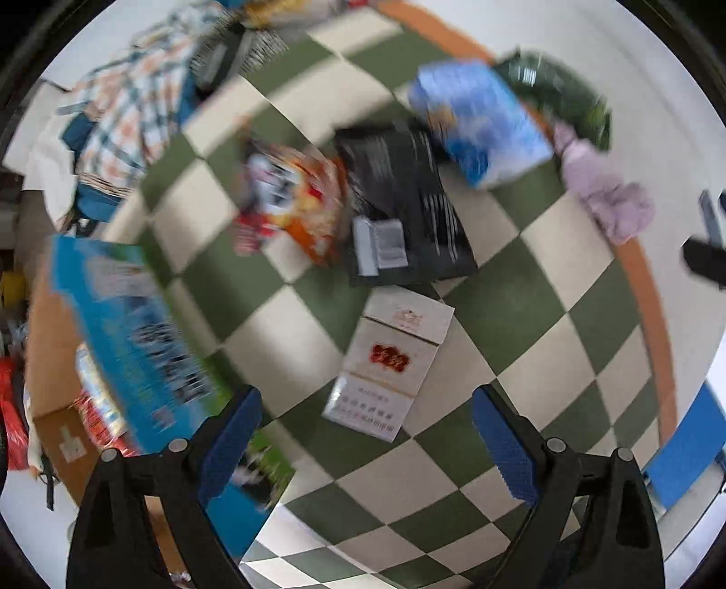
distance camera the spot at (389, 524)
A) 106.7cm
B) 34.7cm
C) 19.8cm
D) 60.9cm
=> C) 19.8cm
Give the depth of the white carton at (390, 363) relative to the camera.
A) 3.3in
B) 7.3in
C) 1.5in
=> B) 7.3in
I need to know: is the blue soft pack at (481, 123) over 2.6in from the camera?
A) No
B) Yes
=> B) Yes
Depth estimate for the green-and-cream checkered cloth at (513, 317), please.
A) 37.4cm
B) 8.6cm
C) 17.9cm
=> C) 17.9cm
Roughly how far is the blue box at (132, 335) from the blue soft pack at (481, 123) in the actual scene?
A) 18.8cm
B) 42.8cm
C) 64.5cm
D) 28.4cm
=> D) 28.4cm
